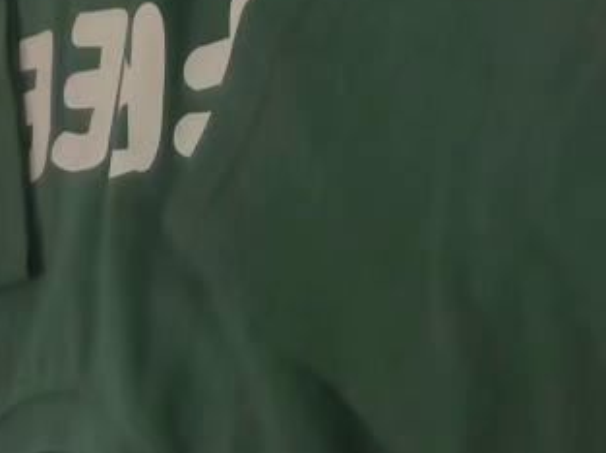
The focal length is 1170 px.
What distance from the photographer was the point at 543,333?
0.785ft

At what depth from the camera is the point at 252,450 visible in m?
0.296

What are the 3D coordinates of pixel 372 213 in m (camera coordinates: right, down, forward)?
(0.017, -0.003, 0.281)

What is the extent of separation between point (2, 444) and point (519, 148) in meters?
0.226

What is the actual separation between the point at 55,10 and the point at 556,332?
0.815ft

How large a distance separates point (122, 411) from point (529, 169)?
15.2 centimetres

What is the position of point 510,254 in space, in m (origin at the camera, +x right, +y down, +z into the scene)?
(0.044, 0.006, 0.249)

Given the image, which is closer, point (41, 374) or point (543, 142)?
point (543, 142)

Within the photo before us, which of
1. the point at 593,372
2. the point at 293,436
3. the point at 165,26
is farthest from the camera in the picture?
the point at 165,26

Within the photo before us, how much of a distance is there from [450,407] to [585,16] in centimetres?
8.6

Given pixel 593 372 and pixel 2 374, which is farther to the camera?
pixel 2 374

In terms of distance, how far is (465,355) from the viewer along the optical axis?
253mm

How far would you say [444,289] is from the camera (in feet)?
0.854

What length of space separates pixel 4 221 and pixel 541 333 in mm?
238

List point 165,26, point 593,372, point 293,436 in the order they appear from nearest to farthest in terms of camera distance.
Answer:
point 593,372, point 293,436, point 165,26

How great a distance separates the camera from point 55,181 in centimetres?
40.0

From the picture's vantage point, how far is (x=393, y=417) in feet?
0.867

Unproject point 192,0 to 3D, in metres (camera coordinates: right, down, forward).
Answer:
(-0.032, -0.066, 0.353)

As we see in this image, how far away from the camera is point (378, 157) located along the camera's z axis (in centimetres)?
28.3

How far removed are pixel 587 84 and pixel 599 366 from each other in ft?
0.189

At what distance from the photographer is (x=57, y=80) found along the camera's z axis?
1.347ft

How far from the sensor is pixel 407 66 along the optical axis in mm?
281

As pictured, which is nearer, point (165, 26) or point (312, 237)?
point (312, 237)
